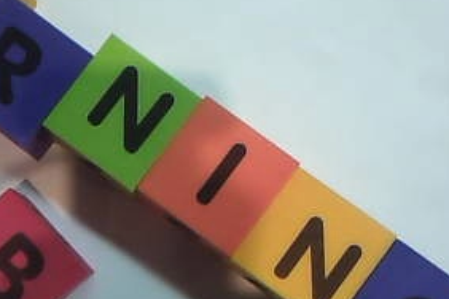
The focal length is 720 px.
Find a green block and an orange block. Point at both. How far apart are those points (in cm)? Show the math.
Green block: pixel (124, 108), depth ≈ 31.1 cm
Orange block: pixel (217, 177), depth ≈ 30.8 cm
Gap across the image ≈ 4.9 cm
Depth gap = 31.1 - 30.8 = 0.3 cm
Total distance = sqrt(gap across the image^2 + depth gap^2) = sqrt(4.9^2 + 0.3^2) = 4.9 cm
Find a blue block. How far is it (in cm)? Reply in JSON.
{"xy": [15, 66], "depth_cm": 31.3}
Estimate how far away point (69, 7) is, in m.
0.366
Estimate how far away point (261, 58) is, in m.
0.363
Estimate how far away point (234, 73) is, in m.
0.362
